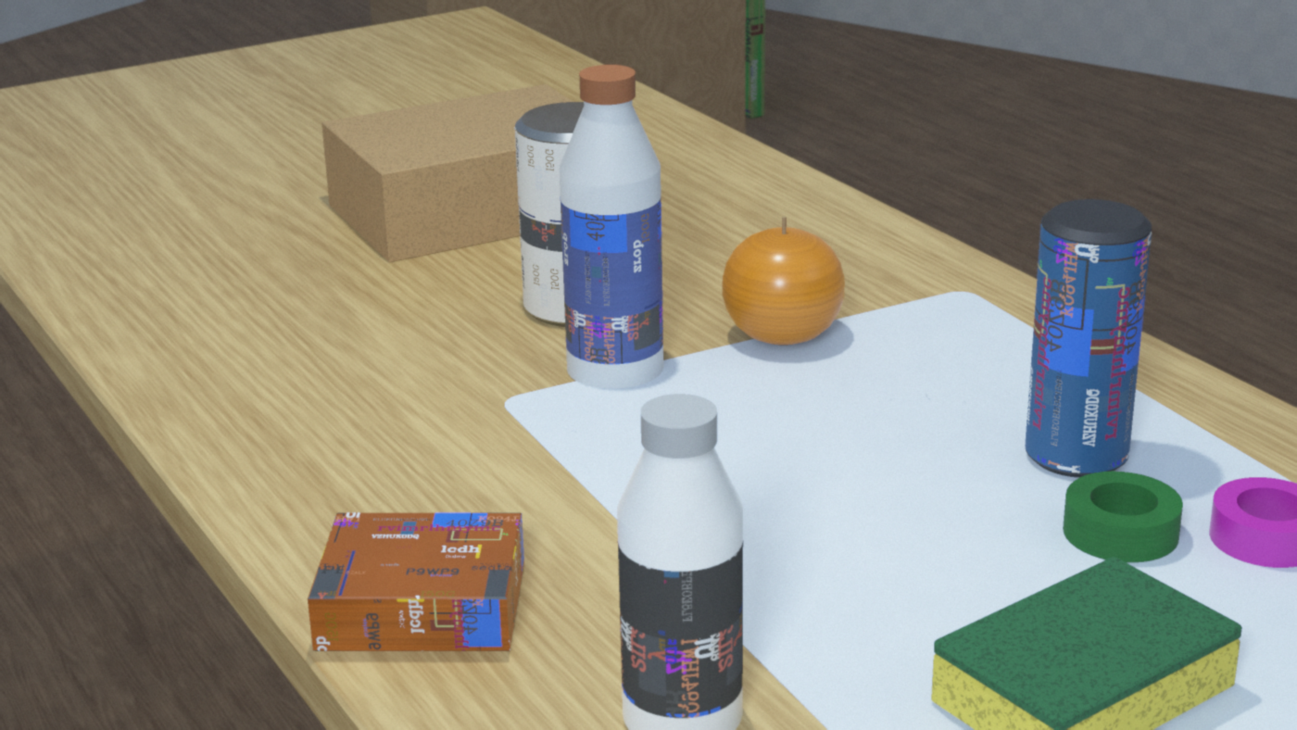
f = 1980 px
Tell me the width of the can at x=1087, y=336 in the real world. 52 millimeters
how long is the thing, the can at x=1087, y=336 140 millimeters
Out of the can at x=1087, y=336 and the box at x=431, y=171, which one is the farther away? The box
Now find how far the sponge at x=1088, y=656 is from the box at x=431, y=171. 611 millimeters
